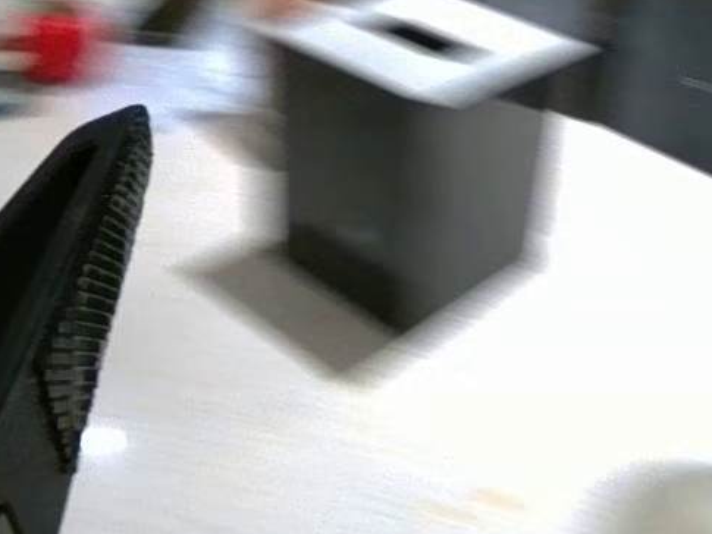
Find the distance between the spot at pixel column 173, row 448 and the camera. Use centimeters. Leave out the unit.

48.4

How far away does the spot at pixel column 504, row 97 sit from the point where this was shot? Use centimeters. Leave out the unit.

50.6

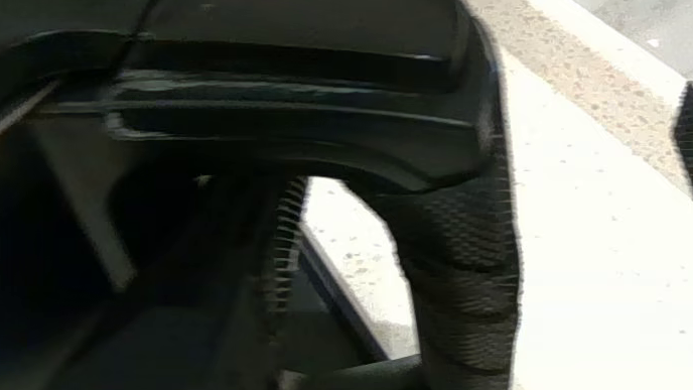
Find the distance between the spot at pixel column 29, row 77 and the camera. Use centimeters. Leave out the unit.

8.0

How far away does the spot at pixel column 156, row 110 sit from the point where this was shot? Use centimeters. Leave out the unit.

8.2

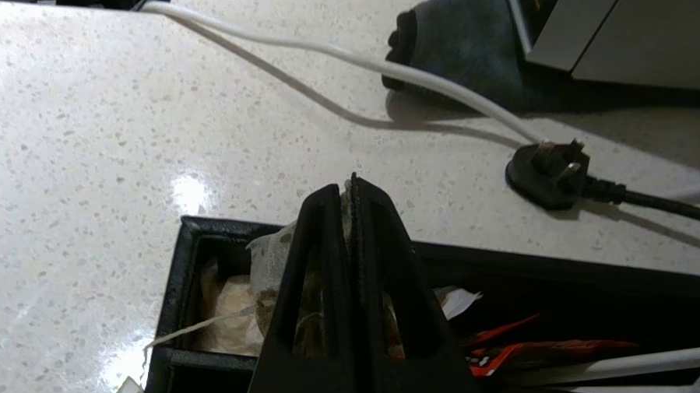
Find the distance between the spot at pixel column 638, row 29 and the camera. Use centimeters. Leave out the unit.

27.9

How far away does the spot at pixel column 544, row 213 sit from the point where this was shot? Use centimeters. Leave out the unit.

27.8

